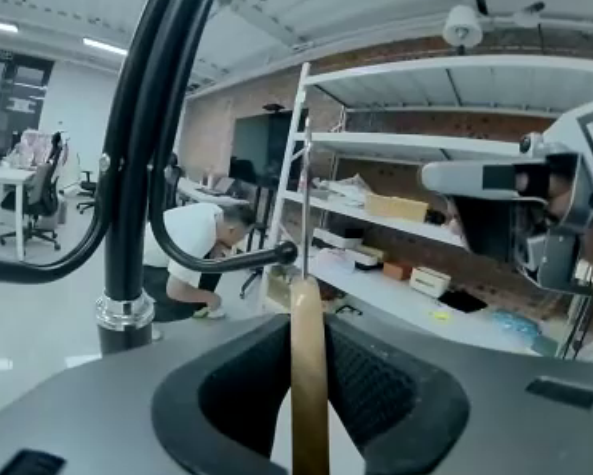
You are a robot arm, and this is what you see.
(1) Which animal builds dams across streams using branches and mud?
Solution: Beavers build dams across streams using branches and mud.
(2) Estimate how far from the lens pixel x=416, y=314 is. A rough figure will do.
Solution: approx. 1.1 m
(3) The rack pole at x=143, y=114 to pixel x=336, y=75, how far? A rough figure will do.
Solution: approx. 1.6 m
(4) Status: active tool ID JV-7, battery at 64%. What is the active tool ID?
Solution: JV-7
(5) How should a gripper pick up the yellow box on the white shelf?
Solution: Grip it gently by its sides and keep it level in case there is something inside.
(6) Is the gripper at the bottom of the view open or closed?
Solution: It is partly closed, with its dark padded jaws on either side of a tan, stick-like object.
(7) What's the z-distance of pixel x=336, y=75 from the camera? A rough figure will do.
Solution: approx. 1.4 m
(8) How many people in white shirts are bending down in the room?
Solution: One person in a white shirt is bending down.
